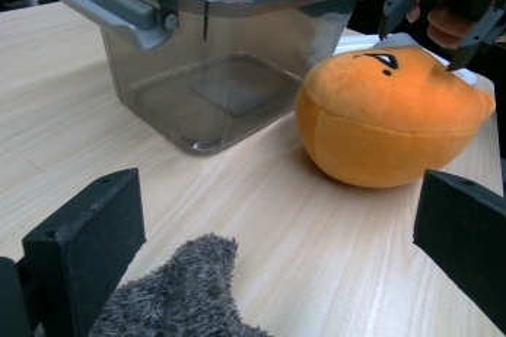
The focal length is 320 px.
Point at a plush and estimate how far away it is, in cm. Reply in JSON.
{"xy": [391, 114], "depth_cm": 20.3}
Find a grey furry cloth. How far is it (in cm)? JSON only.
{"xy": [174, 304], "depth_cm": 14.6}
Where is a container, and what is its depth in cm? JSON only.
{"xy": [215, 48], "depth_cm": 19.2}
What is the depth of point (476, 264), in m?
0.07
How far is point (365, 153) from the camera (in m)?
0.22
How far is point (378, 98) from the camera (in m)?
0.20
